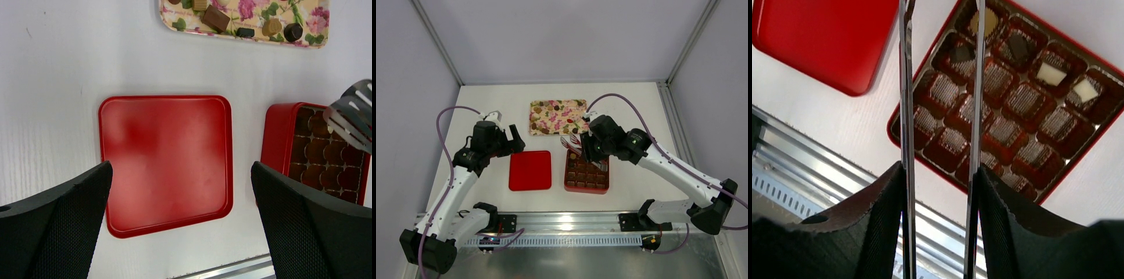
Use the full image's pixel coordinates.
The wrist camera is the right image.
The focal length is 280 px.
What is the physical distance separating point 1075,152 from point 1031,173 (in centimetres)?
6.5

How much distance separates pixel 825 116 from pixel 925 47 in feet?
0.558

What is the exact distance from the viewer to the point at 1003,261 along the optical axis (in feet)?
0.245

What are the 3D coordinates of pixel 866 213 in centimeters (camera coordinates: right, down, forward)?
(-2.0, 2.1, 7.9)

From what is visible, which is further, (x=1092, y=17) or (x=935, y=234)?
(x=935, y=234)

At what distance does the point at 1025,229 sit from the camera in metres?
0.063

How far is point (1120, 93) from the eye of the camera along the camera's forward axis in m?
0.248

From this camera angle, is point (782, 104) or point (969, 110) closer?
point (969, 110)

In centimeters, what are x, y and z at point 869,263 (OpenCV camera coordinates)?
(-1.8, 3.2, 7.3)

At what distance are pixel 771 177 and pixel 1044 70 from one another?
42.0 cm

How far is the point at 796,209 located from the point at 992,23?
394mm

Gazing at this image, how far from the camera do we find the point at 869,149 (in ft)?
1.260

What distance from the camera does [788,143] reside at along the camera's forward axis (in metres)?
0.416

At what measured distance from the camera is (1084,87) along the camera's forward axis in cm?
26.3

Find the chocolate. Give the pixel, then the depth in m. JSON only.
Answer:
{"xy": [1048, 73], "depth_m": 0.277}

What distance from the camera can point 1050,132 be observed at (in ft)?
1.023

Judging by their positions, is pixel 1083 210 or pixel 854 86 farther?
pixel 854 86

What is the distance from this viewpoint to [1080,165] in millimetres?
319
